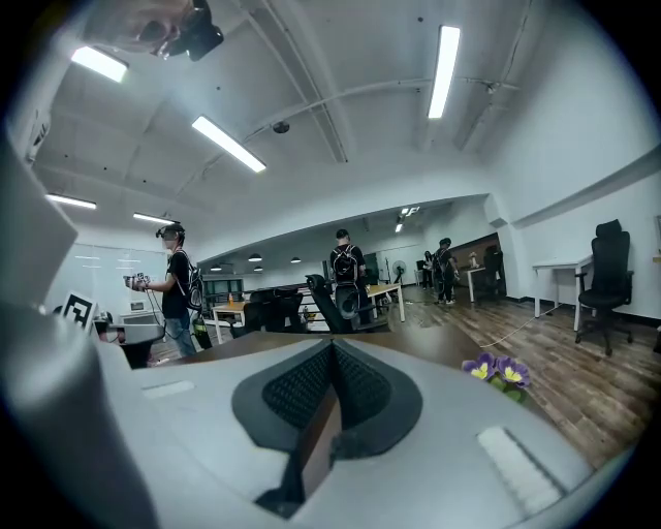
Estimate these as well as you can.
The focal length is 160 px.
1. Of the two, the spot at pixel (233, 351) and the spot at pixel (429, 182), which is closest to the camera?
spot at pixel (233, 351)
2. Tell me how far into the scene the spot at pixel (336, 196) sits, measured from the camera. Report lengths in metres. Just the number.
2.90
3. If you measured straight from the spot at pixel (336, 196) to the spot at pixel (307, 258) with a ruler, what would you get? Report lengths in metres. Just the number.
2.59
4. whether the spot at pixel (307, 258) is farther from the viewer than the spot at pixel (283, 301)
Yes.
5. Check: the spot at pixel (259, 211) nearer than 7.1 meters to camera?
Yes.
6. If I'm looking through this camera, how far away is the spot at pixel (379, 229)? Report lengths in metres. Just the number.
4.92
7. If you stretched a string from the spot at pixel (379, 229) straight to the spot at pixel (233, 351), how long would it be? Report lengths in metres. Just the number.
4.97
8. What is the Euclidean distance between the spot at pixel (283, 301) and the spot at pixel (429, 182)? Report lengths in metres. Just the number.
3.15
